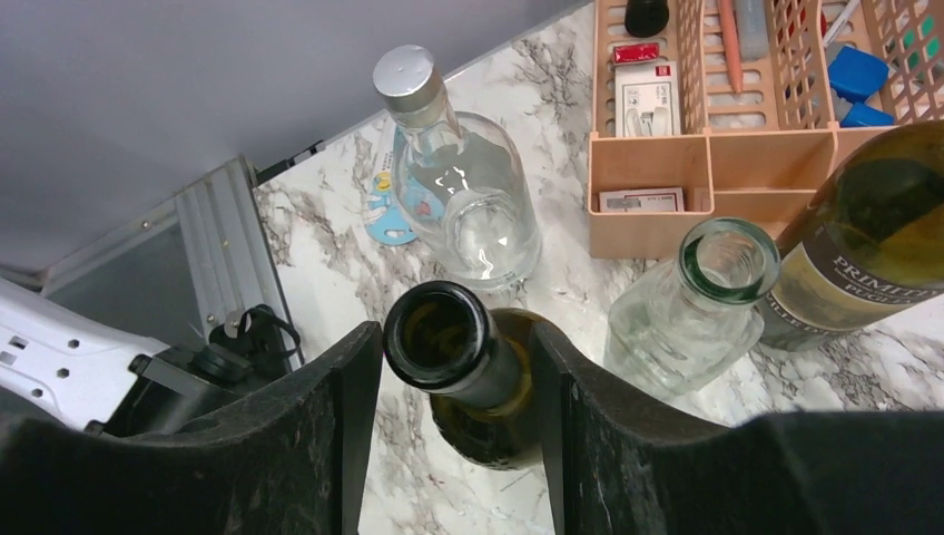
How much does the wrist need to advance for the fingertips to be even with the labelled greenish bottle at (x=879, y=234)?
6.3cm.
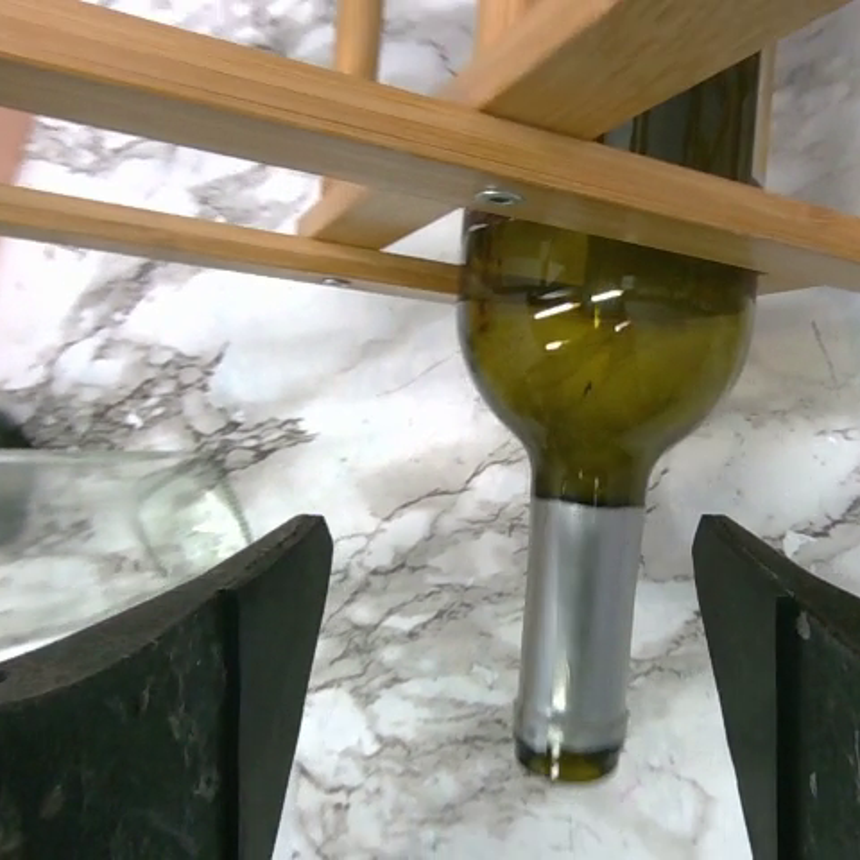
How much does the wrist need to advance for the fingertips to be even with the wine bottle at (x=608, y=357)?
4.3cm.
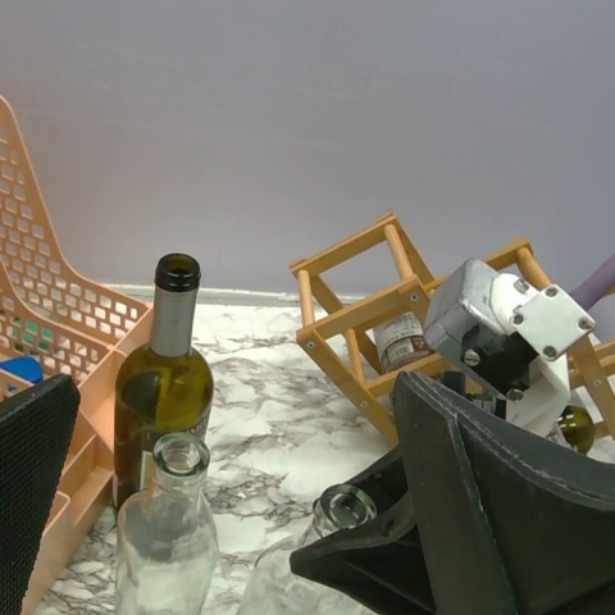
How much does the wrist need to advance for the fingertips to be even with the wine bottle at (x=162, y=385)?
13.1cm.
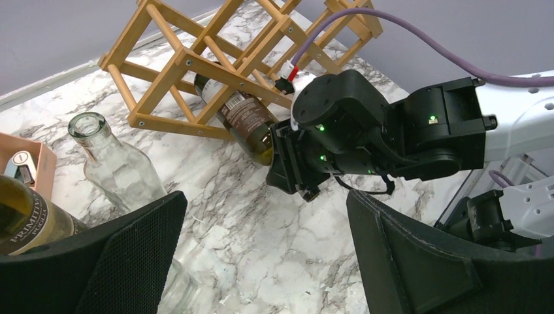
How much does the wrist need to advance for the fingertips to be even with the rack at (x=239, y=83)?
26.2cm.
